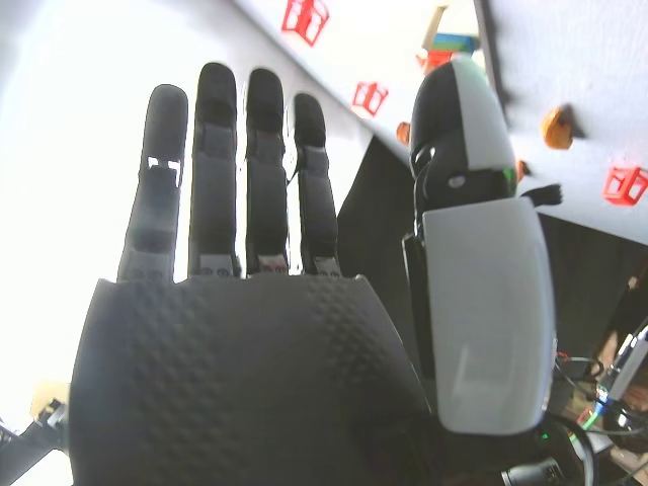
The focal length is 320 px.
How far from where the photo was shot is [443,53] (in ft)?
0.919

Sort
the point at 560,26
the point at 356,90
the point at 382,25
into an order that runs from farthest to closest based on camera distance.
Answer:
1. the point at 356,90
2. the point at 382,25
3. the point at 560,26

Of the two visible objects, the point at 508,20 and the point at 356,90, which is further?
the point at 356,90

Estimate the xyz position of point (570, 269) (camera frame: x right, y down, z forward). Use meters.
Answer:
(0.807, 0.058, 1.035)

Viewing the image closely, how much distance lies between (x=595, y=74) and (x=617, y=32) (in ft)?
0.176

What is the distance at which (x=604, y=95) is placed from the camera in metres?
0.292

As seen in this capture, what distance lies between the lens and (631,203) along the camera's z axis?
0.403 metres

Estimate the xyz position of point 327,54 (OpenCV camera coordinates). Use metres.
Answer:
(0.001, -0.290, 0.461)

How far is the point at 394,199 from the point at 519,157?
0.403 m

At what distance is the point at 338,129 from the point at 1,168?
1.806ft

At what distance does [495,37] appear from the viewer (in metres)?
0.285

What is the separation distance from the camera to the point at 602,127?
0.339 meters

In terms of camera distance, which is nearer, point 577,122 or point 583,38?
point 583,38

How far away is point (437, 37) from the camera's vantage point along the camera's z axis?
286mm

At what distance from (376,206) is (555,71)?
58.4 cm

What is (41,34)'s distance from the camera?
1.122 ft

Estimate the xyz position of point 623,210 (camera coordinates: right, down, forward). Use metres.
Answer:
(0.504, -0.072, 0.523)

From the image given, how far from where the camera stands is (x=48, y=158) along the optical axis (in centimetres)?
39.1

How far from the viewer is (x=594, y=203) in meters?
0.553

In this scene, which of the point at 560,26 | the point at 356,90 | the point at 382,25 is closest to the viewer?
the point at 560,26

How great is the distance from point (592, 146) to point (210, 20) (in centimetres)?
54.6

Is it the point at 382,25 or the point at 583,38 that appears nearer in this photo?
the point at 583,38

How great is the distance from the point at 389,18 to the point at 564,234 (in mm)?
1017
